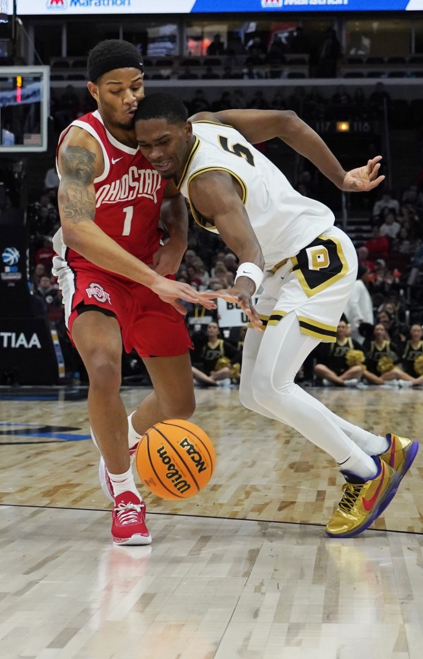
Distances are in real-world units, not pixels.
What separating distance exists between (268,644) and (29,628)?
0.68 metres

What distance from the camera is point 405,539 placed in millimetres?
3527

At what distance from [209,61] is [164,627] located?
75.1 ft

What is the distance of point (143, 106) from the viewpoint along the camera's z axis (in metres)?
3.55

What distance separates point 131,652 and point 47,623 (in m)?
0.36

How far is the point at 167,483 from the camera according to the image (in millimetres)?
3627

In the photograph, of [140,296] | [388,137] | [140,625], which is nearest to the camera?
[140,625]

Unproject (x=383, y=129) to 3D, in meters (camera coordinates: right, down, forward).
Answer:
(4.95, -5.77, 24.05)

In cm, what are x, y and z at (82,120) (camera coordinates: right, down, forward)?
(-58, -94, 376)

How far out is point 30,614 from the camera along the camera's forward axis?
8.25 ft

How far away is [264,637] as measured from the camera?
2.31 m

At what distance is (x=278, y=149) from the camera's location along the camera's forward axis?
78.9 feet

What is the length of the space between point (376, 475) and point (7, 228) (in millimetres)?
10013

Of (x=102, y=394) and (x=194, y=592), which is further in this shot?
(x=102, y=394)

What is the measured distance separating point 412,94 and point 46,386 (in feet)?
52.6

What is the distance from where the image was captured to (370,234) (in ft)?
70.2

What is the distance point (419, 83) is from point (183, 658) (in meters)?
22.7

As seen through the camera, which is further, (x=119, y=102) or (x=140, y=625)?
(x=119, y=102)

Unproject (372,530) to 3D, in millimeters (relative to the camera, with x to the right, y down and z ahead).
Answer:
(731, 909, 3779)

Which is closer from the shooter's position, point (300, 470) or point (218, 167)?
point (218, 167)

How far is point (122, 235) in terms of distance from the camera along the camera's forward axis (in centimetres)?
395

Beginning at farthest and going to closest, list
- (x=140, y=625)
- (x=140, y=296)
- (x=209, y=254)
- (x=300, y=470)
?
(x=209, y=254), (x=300, y=470), (x=140, y=296), (x=140, y=625)

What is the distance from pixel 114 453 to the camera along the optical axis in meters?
3.64
